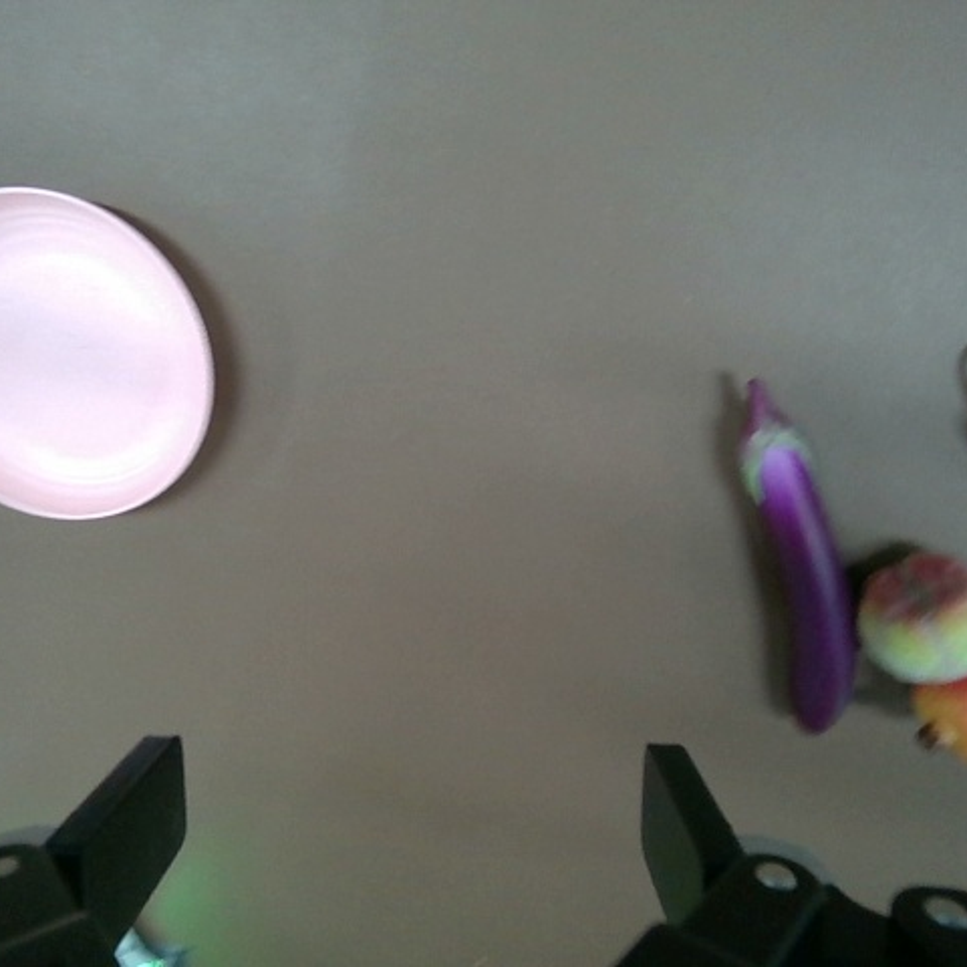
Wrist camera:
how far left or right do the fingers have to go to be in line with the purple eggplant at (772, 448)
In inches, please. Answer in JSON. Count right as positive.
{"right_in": 7.4}

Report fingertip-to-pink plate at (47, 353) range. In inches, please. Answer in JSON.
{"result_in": 16.7}

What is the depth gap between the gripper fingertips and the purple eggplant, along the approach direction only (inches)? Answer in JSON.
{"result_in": 11.5}

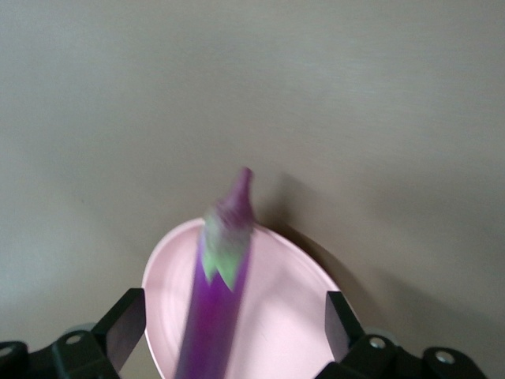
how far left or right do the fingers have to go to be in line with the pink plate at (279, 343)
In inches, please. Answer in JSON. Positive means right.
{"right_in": 1.2}

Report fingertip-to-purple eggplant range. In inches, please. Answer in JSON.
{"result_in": 1.2}

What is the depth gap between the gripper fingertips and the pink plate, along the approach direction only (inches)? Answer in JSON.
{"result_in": 2.6}

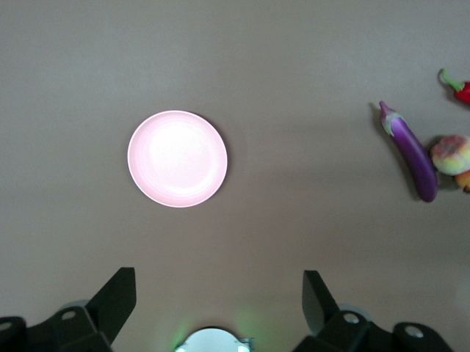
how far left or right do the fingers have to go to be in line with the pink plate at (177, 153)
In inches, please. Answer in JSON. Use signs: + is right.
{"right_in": -4.5}

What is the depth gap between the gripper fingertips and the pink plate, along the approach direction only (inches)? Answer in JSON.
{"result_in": 16.8}

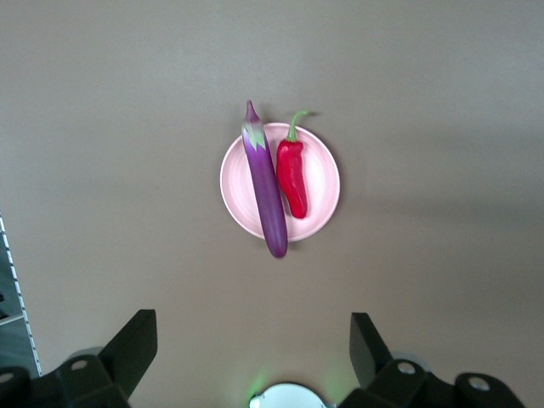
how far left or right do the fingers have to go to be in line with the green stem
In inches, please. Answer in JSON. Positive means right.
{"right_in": 1.4}

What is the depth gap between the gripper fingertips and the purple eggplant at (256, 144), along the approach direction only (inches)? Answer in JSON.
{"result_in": 13.2}

